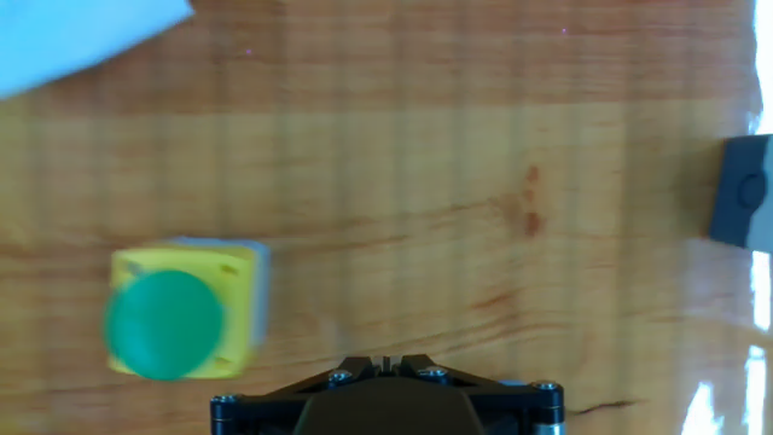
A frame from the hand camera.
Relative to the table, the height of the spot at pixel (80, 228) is 0.00 m.
